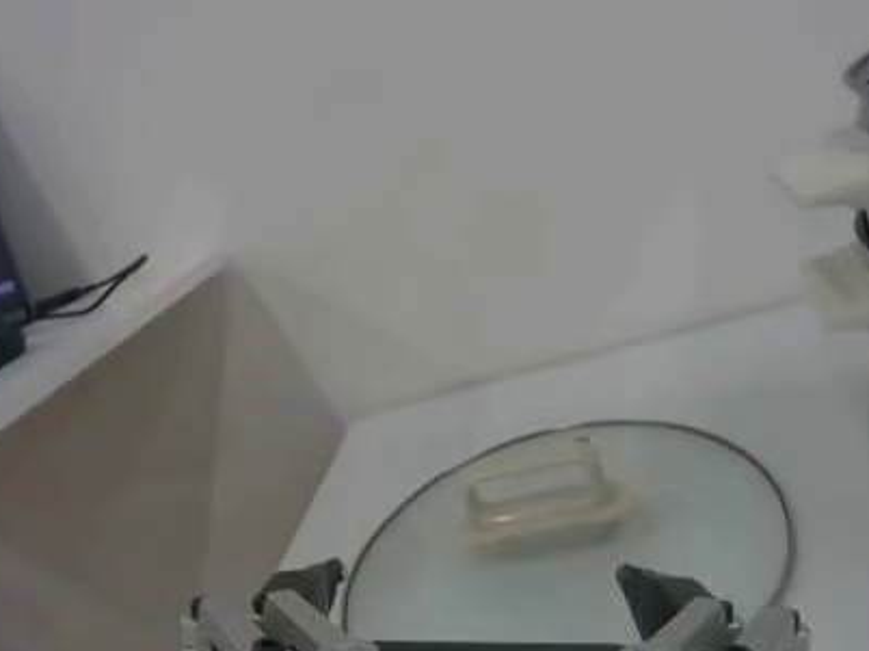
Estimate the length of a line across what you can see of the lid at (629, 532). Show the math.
True span ≈ 28.1 cm
Edges: (377, 532), (792, 532)
Span in the image = 792 - 377 = 415 px
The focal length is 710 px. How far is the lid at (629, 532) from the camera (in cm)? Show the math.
Distance = focal length × true span / span in the image = 710 × 28.1 / 415 = 48.1 cm
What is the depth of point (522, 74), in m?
0.582
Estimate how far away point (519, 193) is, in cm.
62.4
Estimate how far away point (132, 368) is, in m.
0.757
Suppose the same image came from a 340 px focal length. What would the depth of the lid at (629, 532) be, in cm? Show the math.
Distance = focal length × true span / span in the image = 340 × 28.1 / 415 = 23.0 cm
